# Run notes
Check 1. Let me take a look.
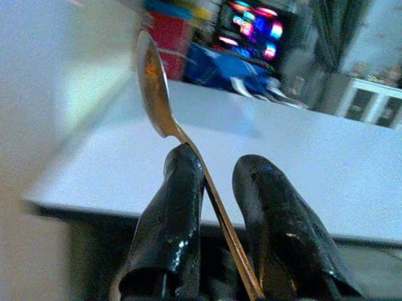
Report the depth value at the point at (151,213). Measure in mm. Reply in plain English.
Around 64 mm.
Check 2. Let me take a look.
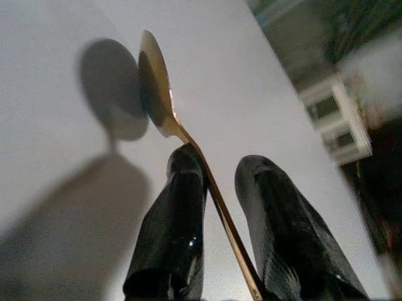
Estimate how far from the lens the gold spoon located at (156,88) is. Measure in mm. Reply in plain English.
Roughly 104 mm from the viewpoint.
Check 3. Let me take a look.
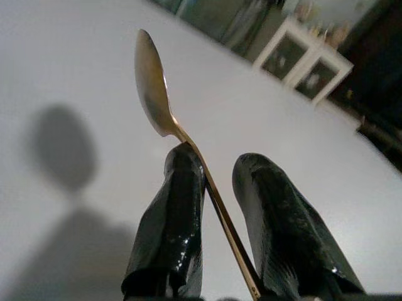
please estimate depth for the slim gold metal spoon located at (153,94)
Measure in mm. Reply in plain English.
Maybe 114 mm.
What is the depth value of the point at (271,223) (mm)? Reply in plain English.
Maybe 63 mm.
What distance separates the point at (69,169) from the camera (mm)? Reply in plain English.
I'd estimate 125 mm.
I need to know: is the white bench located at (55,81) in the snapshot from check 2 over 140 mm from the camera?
No.
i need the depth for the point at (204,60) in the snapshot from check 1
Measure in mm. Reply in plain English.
Depth: 914 mm.
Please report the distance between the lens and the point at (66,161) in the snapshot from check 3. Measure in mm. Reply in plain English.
127 mm, roughly.
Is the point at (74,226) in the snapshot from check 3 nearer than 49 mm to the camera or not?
No.
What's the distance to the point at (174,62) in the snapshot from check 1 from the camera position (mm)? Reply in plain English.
Close to 861 mm.
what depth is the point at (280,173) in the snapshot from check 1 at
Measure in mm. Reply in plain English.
Close to 79 mm.
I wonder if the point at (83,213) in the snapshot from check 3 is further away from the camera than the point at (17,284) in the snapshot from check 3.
Yes.
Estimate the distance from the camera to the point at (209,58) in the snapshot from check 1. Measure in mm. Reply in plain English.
Looks like 913 mm.
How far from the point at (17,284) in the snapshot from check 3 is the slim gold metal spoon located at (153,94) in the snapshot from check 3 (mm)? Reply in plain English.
approx 85 mm
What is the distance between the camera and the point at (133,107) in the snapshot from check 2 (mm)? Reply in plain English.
The depth is 129 mm.
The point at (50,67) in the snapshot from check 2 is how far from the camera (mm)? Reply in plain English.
Roughly 100 mm from the viewpoint.
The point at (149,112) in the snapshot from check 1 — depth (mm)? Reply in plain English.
Depth: 124 mm.
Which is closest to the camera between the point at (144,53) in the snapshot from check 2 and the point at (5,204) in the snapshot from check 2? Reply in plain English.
The point at (5,204) in the snapshot from check 2 is closest.
